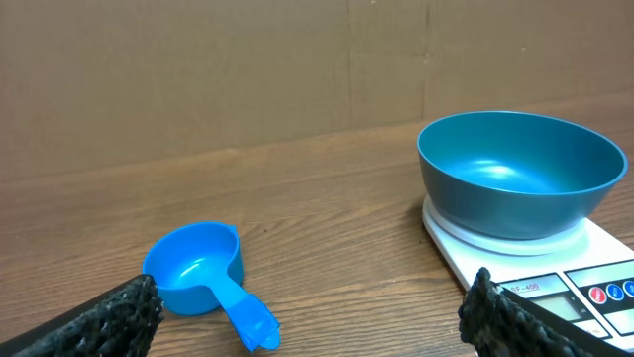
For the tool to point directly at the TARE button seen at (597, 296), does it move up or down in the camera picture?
down

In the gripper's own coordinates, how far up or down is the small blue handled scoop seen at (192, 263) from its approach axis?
down: 15.4 cm

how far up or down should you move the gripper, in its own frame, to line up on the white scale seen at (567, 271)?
down: 11.5 cm

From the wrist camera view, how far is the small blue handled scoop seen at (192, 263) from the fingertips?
~27.8 cm

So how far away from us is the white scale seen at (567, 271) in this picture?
~26.8 cm

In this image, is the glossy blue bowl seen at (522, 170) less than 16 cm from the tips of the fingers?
nope

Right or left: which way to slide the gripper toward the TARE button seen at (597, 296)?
right

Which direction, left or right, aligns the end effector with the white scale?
right

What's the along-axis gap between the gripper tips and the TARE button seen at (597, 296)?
~11.3 cm

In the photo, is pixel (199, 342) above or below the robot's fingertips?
below

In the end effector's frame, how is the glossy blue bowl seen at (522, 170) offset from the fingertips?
right: 22.7 cm; down: 7.5 cm; forward: 25.4 cm

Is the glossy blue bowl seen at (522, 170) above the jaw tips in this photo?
yep

